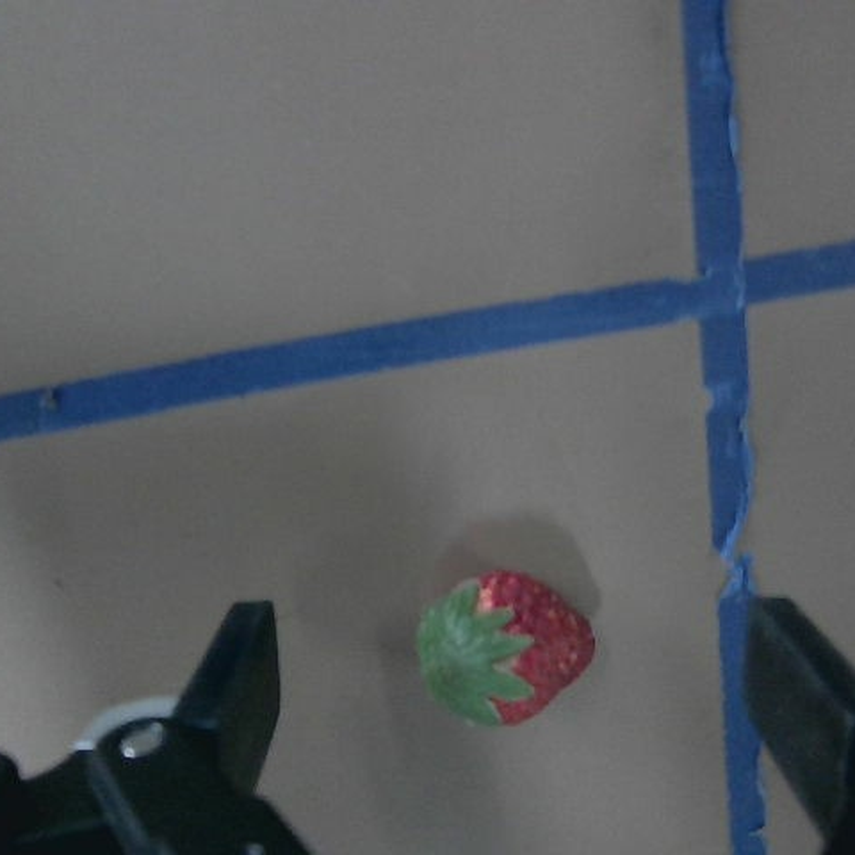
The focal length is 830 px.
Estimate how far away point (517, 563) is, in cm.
18.8
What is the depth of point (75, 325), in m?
0.17
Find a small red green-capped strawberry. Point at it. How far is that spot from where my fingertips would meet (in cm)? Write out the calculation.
Where the fingertips would meet: pixel (508, 627), depth ≈ 15.9 cm
Small red green-capped strawberry: pixel (503, 642), depth ≈ 17.6 cm
Ahead = object depth - fingertip depth = 17.6 - 15.9 = 1.7 cm
Right of the fingertips ≈ 0.0 cm
Down from the fingertips ≈ 0.7 cm
Straight-line distance = √(ahead² + right² + down²) = √(1.7² + 0.0² + 0.7²) = 1.8 cm
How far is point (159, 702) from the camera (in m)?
0.19
